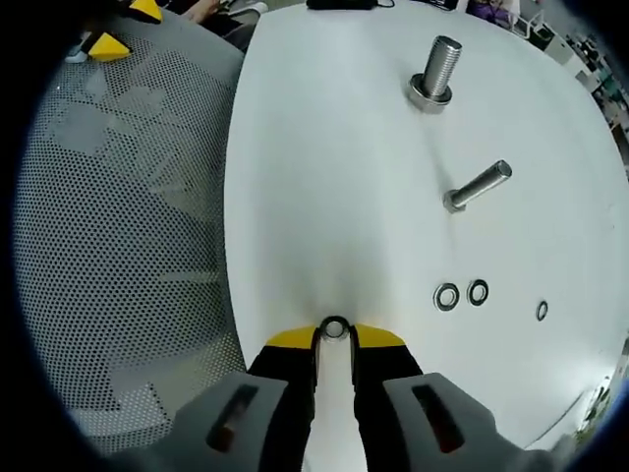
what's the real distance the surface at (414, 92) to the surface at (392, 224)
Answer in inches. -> 4.3 inches
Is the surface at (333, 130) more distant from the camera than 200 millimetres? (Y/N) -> N
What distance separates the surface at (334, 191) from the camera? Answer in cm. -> 13.5 centimetres
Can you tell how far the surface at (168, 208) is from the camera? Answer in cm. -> 12.8 centimetres
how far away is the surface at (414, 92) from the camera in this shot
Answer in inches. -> 4.9 inches
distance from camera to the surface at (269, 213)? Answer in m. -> 0.138 metres
